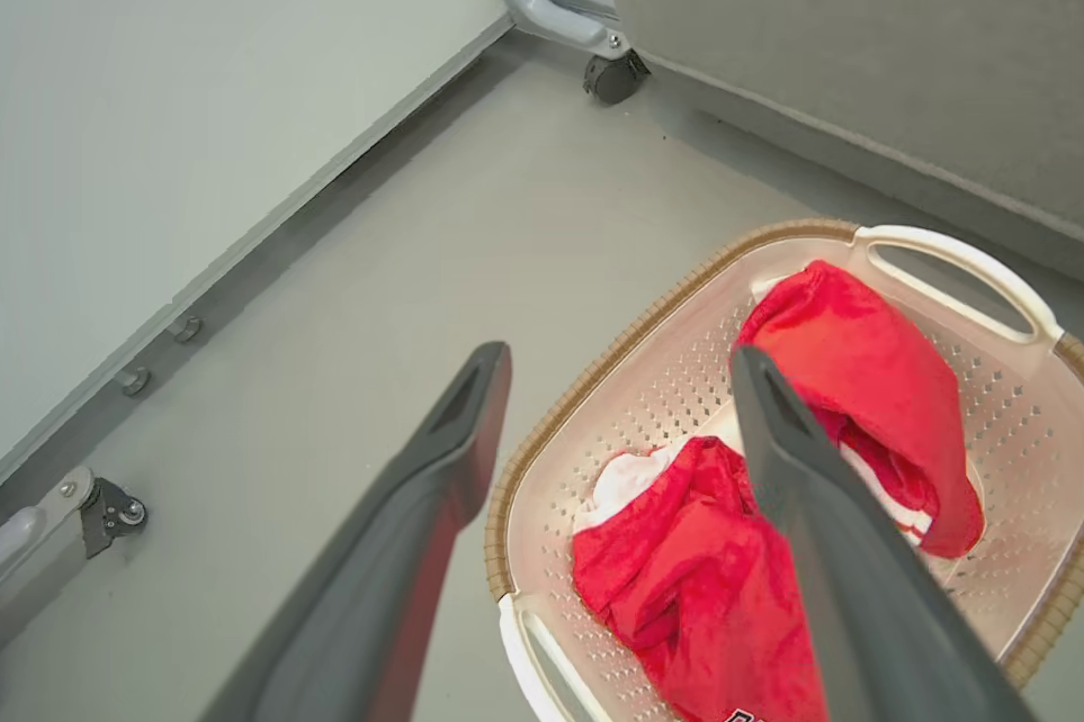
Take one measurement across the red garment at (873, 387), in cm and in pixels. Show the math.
Physical size: about 17.1 cm
Edges: (780, 283), (980, 505)
Apparent size = sqrt((980 - 780)^2 + (505 - 283)^2) = 299 px
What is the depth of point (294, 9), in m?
0.553
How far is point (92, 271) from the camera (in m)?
0.538
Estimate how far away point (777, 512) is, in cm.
8.4
